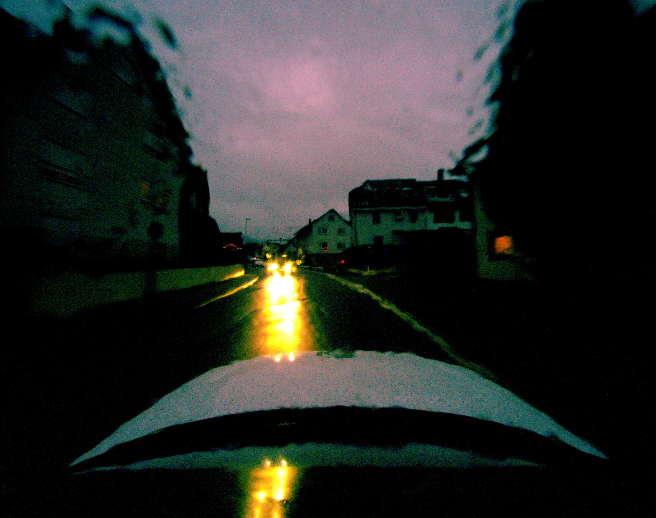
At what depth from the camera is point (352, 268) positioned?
2415 centimetres

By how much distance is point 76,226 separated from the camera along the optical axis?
984 cm

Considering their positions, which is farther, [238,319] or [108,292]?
[108,292]

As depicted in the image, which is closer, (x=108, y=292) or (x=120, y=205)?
(x=108, y=292)

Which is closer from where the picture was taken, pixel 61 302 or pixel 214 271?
pixel 61 302

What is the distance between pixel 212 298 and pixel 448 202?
2472 centimetres

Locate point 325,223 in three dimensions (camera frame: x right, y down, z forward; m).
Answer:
(-1.39, -6.71, 49.82)

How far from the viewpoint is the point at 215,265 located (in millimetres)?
16003

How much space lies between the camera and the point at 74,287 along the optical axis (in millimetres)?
6659

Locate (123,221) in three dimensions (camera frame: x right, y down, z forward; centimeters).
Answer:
(-1004, -172, 1176)

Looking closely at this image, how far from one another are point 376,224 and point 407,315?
20.8 m

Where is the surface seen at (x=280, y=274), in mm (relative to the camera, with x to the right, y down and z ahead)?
(-5514, 1745, 26166)

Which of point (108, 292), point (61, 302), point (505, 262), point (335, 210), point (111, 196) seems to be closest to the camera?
point (61, 302)

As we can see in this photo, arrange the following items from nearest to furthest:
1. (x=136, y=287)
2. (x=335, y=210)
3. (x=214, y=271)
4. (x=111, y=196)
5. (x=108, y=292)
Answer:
1. (x=108, y=292)
2. (x=136, y=287)
3. (x=111, y=196)
4. (x=214, y=271)
5. (x=335, y=210)

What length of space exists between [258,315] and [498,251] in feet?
34.2

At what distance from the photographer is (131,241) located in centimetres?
1214

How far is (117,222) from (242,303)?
803 cm

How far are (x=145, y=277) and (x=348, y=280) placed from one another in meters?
10.7

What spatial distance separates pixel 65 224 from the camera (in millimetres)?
9530

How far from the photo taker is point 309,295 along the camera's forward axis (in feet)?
33.9

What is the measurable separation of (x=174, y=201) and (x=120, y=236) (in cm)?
413

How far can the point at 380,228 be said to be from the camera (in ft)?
86.6

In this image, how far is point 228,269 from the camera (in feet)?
61.1
